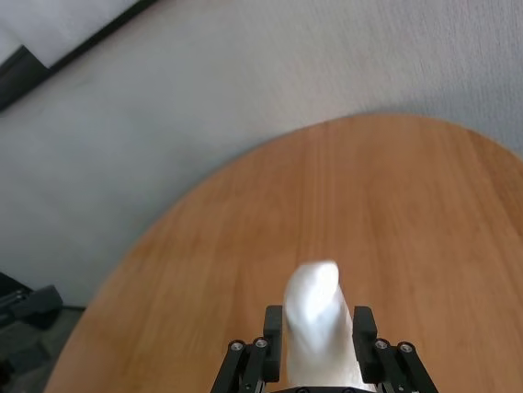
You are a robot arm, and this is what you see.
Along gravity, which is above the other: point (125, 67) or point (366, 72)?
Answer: Point (125, 67)
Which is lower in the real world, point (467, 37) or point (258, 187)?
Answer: Point (258, 187)
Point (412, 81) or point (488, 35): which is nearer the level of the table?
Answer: Point (412, 81)
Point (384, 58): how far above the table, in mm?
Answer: 60 mm
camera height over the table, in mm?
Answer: 254 mm
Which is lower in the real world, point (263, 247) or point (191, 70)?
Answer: Point (263, 247)
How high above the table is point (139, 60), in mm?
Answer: 192 mm
